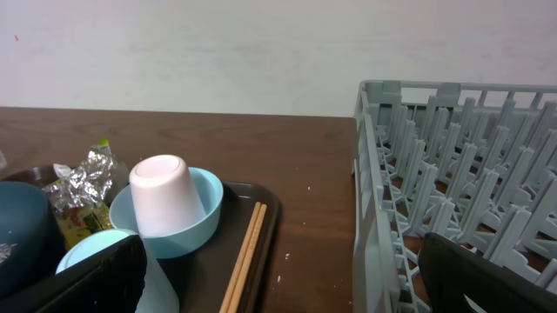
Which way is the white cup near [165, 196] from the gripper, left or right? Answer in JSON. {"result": "left"}
